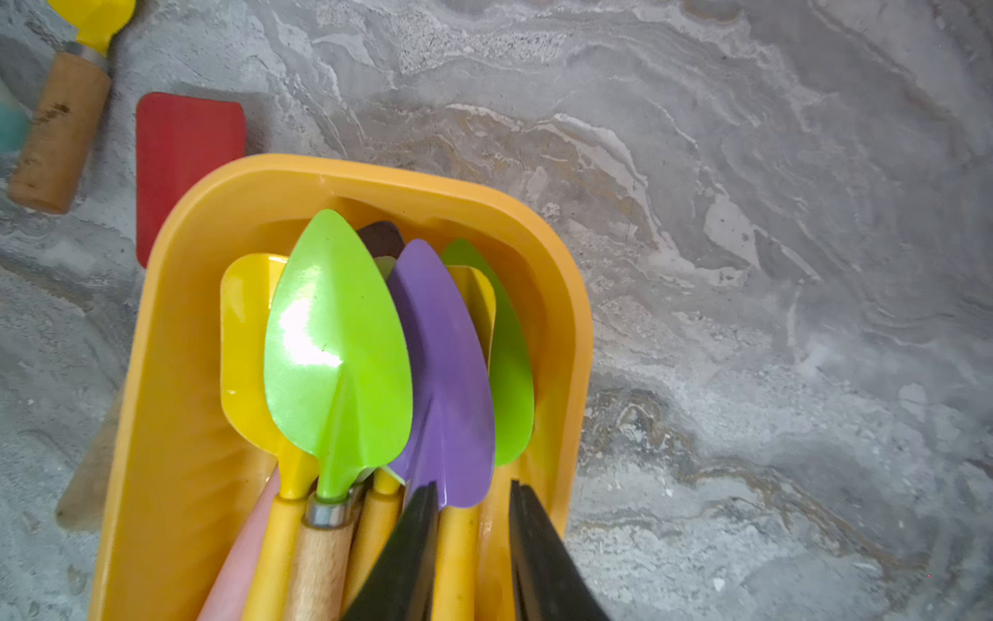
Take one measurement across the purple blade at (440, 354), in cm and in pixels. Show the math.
Physical size ≈ 9.3 cm
Opposite edges: (440, 259), (442, 508)
Size in pixels = √((442 - 440)² + (508 - 259)²) = 249 px
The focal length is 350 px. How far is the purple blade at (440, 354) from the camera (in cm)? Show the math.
Depth = focal length × physical size / size in pixels = 350 × 9.3 / 249 = 13.1 cm
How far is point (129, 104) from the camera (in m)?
0.207
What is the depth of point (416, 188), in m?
0.120
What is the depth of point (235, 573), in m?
0.156
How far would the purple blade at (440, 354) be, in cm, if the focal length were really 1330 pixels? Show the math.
Depth = focal length × physical size / size in pixels = 1330 × 9.3 / 249 = 49.7 cm
